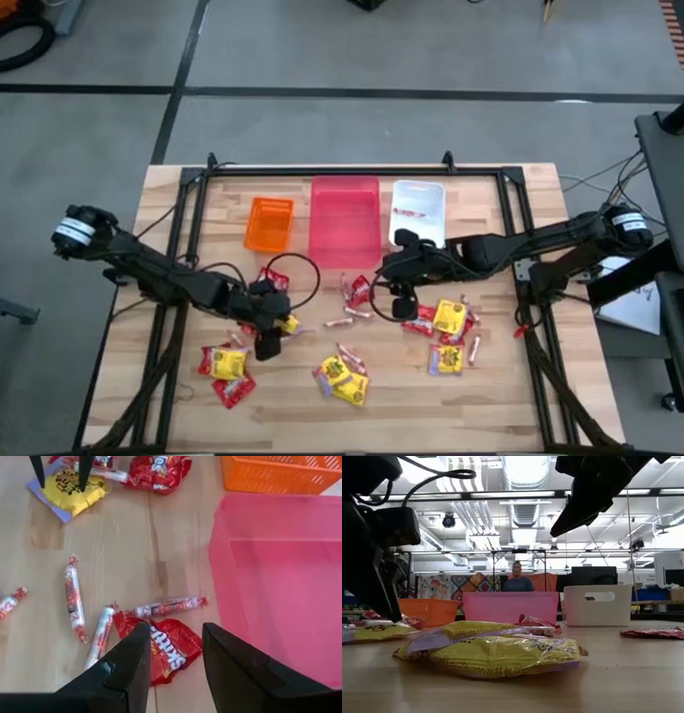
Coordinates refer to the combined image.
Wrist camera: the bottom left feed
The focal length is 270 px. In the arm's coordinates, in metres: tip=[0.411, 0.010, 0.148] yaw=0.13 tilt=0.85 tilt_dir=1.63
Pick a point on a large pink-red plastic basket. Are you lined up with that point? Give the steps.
Large pink-red plastic basket: at (326, 585)
Going straight down, the gripper lands at: (156, 692)
Gap right in the image ≈ 0.198 m
Gap up in the image ≈ 0.119 m
Image right, in the arm's axes = (cos(yaw), sin(yaw)) = (cos(0.13), sin(0.13)) = (0.992, 0.130)
Image up, in the arm's axes = (-sin(yaw), cos(yaw)) = (-0.130, 0.992)
Move = gap right × image right + gap up × image up = 0.198 × (0.992, 0.130) + 0.119 × (-0.130, 0.992) = (0.181, 0.144) m
New position = tip + move = (0.411, 0.010) + (0.181, 0.144) = (0.592, 0.154) m
Length of the move = √(0.181² + 0.144²) = 0.231 m
Lined up (within 0.02 m)? 0.231 ≥ 0.02, so no
